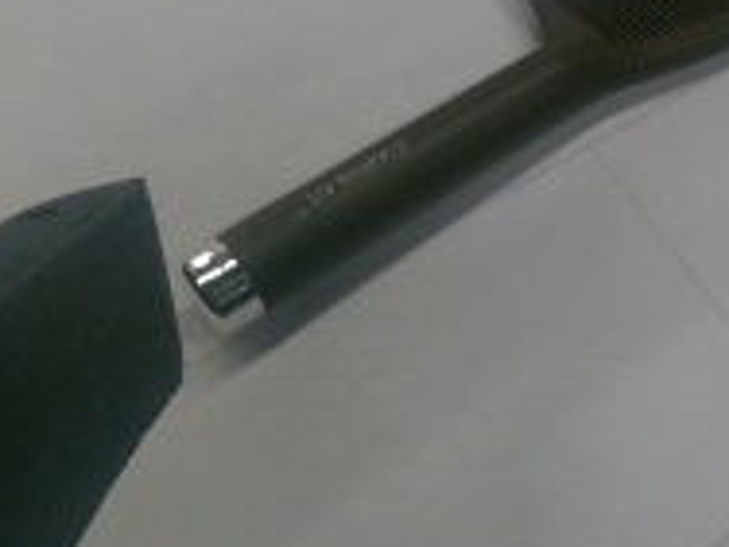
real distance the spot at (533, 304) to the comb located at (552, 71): 5.7 cm
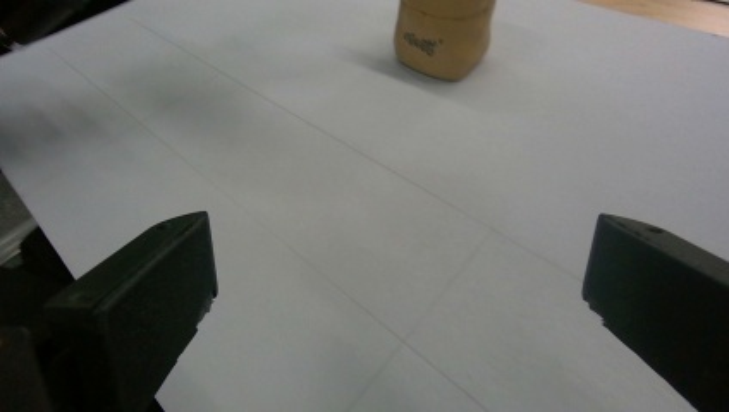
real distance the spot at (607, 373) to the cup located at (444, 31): 25.3 cm
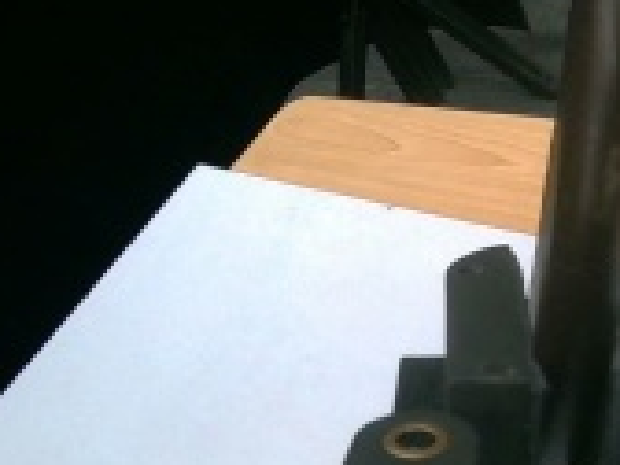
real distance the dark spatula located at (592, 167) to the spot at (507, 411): 2.5 cm
